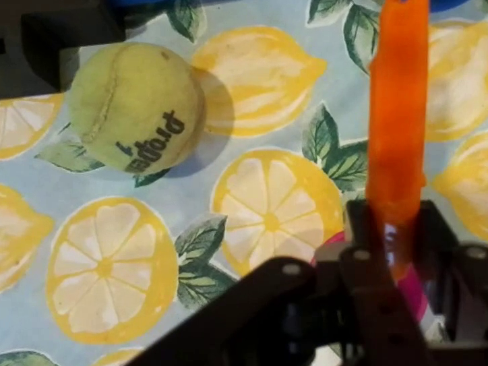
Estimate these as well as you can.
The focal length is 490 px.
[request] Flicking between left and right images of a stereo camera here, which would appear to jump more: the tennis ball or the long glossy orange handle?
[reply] the long glossy orange handle
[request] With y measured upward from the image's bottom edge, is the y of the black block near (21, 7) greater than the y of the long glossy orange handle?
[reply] yes
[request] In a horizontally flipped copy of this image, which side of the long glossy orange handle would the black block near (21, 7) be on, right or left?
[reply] right
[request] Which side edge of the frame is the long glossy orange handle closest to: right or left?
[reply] right
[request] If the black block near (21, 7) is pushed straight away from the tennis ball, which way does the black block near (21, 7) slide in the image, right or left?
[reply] left
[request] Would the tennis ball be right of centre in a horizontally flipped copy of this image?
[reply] yes
